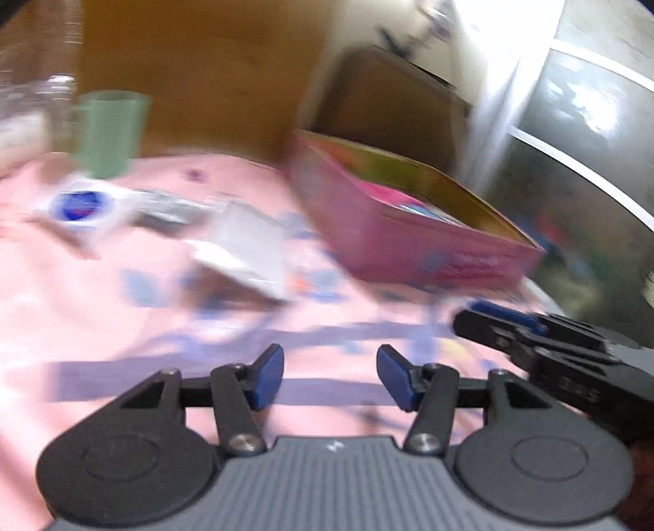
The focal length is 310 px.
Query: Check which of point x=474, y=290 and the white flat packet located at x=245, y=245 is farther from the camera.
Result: Probably point x=474, y=290.
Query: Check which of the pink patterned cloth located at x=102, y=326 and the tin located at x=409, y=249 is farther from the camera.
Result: Probably the tin.
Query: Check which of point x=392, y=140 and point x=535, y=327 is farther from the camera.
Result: Probably point x=392, y=140.
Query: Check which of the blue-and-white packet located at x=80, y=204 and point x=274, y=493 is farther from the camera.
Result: Probably the blue-and-white packet located at x=80, y=204.
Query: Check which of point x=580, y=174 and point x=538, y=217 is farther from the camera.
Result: Probably point x=538, y=217.
